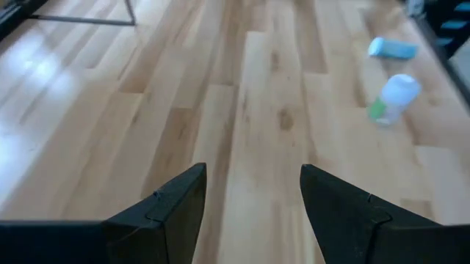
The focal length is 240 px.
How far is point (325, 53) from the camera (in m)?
0.39
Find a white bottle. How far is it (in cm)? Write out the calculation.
Location: (402, 88)
Edges: (377, 122), (411, 77)
Apparent size = √((411 - 377)² + (122 - 77)²) = 56 px
True size ≈ 6.4 cm
Distance from the camera = focal length × true size / apparent size = 240 × 6.4 / 56 = 27.4 cm
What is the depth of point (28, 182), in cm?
25.3
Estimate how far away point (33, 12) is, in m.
0.45
